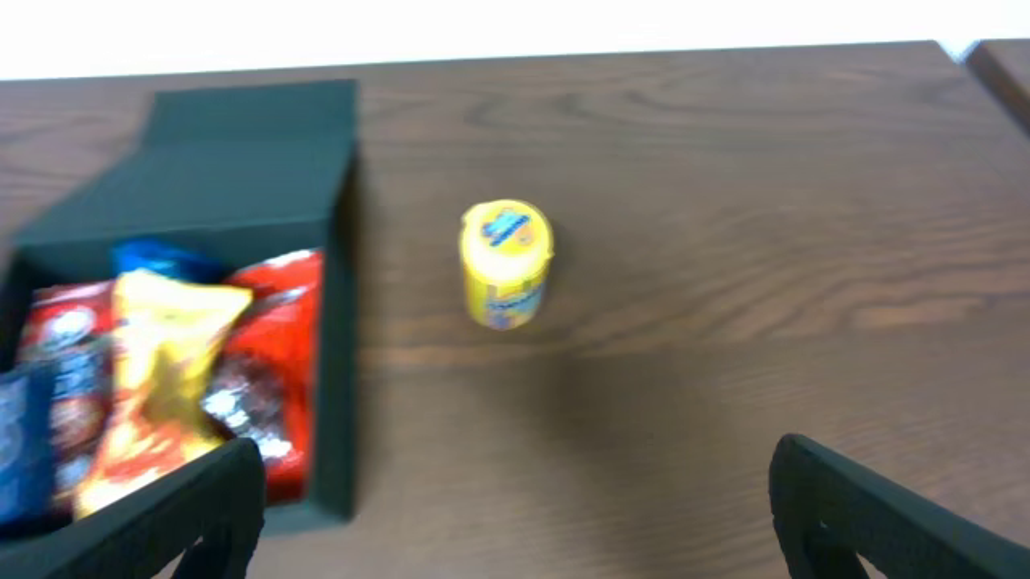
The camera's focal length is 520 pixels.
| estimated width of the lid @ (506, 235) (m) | 0.057 |
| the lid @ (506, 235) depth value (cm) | 32.1 |
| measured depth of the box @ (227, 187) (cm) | 38.5 |
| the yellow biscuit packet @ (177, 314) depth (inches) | 11.2 |
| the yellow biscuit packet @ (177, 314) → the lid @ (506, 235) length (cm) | 18.9 |
